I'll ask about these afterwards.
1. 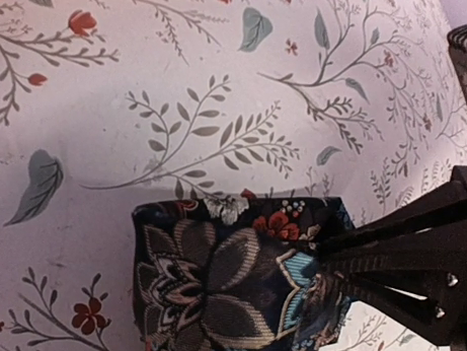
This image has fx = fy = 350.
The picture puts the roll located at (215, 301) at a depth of 0.061 m.
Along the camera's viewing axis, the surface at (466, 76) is 0.105 m out.
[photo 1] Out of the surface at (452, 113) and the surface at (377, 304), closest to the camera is the surface at (377, 304).
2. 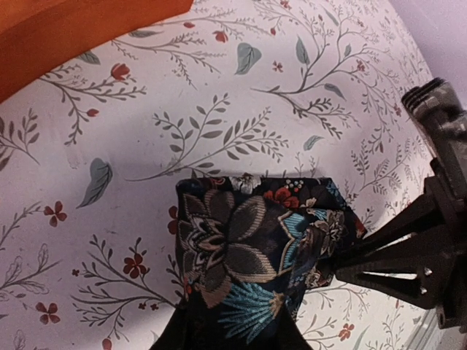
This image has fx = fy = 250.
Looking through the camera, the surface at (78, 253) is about 0.106 m away.
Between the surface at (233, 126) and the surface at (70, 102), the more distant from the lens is the surface at (233, 126).
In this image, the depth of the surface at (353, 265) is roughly 0.140 m.
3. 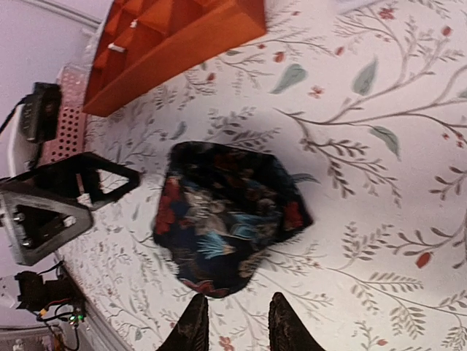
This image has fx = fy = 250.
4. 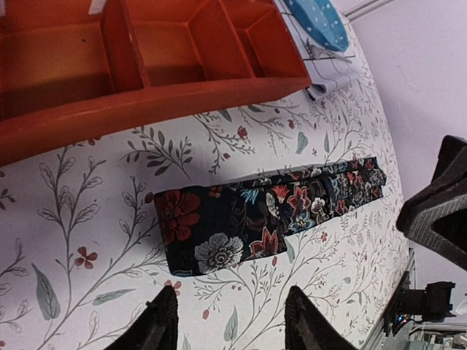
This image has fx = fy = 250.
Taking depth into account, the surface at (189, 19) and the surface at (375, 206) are 0.414 m apart.
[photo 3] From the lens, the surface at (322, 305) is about 0.147 m away.
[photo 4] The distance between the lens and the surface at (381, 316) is 0.379 m.
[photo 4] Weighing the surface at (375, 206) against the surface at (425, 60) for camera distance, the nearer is the surface at (375, 206).
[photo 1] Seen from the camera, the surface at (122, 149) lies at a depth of 0.123 m.
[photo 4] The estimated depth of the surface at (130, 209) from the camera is 0.149 m.
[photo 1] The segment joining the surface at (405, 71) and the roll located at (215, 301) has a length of 0.295 m.
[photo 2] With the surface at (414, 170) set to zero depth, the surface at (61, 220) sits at -0.141 m.
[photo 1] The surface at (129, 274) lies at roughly 0.116 m from the camera.
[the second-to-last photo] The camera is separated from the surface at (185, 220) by 0.143 m.
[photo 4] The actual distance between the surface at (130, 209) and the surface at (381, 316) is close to 0.509 m.
